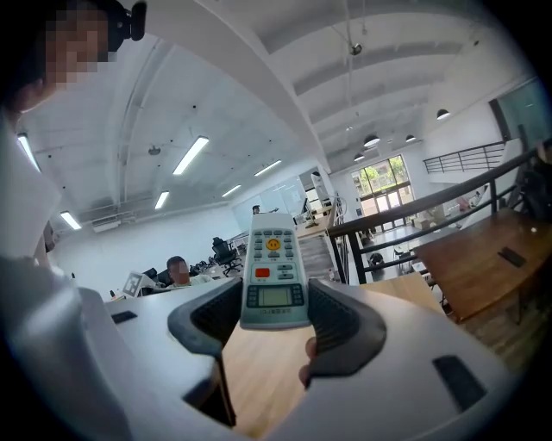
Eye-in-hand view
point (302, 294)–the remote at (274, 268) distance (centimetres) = 3.1
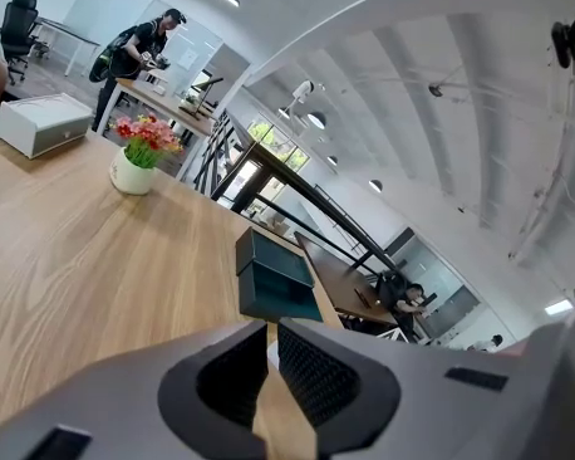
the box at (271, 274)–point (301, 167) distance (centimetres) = 707.3
